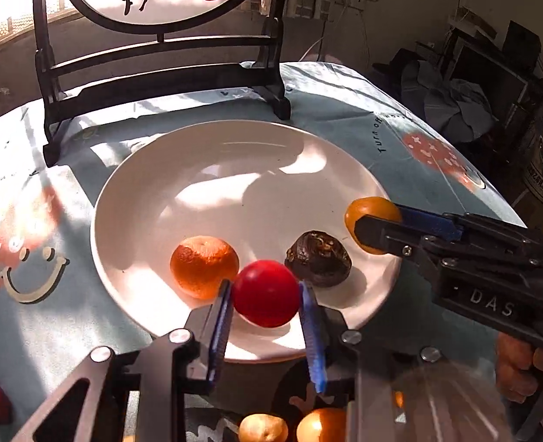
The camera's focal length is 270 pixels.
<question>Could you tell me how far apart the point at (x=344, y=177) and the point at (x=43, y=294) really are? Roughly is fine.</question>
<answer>Somewhere around 31 centimeters.</answer>
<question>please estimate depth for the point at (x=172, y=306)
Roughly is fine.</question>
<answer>Estimated at 16 centimeters.</answer>
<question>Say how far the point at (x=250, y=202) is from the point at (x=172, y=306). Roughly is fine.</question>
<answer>12 centimeters or so.</answer>
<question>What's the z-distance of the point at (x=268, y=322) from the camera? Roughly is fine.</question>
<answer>Estimated at 11 centimeters.</answer>
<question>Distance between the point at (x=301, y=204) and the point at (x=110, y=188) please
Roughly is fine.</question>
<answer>I'd say 18 centimeters.</answer>
